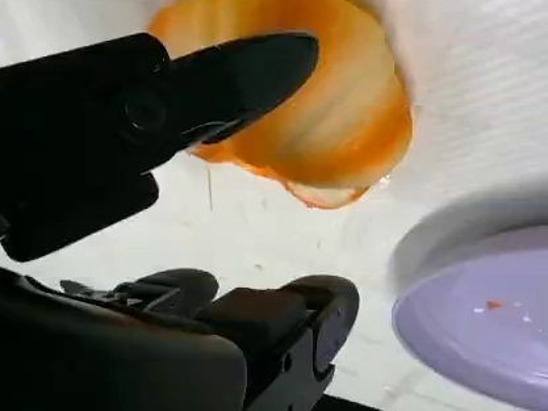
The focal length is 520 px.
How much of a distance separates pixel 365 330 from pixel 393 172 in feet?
0.555

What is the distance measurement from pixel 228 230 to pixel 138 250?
9.6cm

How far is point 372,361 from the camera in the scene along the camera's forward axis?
407 millimetres

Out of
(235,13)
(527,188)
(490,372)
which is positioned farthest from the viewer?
(490,372)

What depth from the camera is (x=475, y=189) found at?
22.3 cm

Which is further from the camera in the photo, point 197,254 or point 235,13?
point 197,254

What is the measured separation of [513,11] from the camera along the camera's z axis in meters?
0.161

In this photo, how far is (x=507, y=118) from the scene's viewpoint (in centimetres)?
19.1

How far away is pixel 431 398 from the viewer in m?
0.434

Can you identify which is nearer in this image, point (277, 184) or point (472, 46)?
point (472, 46)

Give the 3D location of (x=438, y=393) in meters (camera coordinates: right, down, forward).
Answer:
(0.135, 0.155, 0.419)

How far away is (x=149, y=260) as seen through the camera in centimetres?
38.3

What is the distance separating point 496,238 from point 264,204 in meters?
0.116

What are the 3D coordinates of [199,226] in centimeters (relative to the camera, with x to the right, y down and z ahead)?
(-4.7, 1.3, 31.8)

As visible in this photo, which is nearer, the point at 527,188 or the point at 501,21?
the point at 501,21

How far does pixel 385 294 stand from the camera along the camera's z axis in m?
0.315

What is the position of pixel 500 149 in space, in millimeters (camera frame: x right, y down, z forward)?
(87, -22, 203)

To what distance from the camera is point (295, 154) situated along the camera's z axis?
7.10 inches

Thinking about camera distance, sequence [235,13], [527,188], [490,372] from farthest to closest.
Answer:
[490,372]
[527,188]
[235,13]

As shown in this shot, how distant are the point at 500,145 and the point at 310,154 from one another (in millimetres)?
76

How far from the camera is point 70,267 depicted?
0.443 meters

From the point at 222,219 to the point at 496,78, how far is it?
171mm

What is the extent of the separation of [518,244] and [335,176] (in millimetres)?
85
